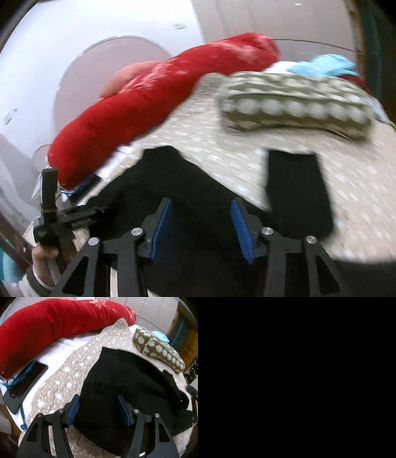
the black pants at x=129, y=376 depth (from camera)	6.6 inches.
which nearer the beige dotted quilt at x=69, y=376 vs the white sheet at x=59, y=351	The beige dotted quilt.
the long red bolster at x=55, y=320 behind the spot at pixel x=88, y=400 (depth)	1.0 inches.
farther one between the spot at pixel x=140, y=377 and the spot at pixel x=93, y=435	The spot at pixel x=140, y=377.
